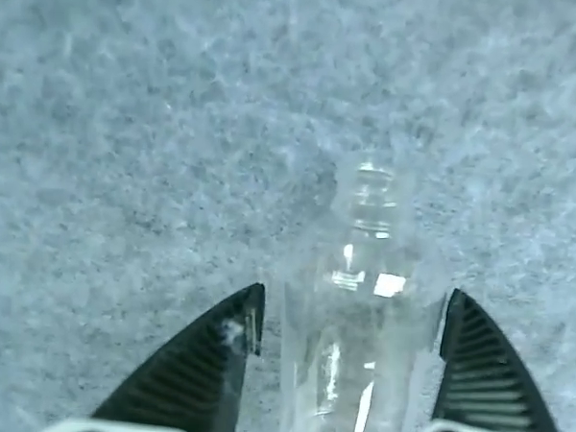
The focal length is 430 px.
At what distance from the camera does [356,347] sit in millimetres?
138

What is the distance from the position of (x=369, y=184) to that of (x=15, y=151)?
0.333ft

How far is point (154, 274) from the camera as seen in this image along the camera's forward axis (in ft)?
0.469

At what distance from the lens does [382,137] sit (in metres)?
0.113

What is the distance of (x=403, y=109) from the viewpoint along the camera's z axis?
0.359 feet

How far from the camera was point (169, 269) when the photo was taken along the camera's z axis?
14.1 centimetres

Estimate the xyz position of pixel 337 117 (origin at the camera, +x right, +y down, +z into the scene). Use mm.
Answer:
(13, -26, 112)

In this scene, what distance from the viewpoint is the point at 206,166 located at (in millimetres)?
123

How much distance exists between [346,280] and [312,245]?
0.048ft

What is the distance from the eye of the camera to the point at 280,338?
0.141m

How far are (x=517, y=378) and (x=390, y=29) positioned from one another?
0.266 feet

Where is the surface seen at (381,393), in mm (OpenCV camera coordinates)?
(32, 60, 145)

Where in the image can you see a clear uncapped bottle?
(362, 372)

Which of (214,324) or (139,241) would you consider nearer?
(214,324)

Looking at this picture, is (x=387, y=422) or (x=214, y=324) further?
(x=387, y=422)

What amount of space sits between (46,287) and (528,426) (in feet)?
0.479

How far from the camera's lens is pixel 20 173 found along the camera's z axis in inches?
5.16

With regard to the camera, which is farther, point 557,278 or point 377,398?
point 377,398
